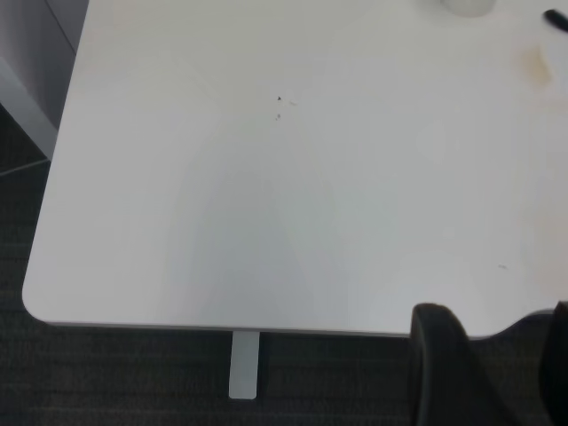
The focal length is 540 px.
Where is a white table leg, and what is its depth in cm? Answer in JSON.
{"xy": [243, 376], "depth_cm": 128.0}
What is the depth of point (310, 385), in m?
1.290
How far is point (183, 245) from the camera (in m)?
0.501
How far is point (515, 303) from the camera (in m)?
0.474
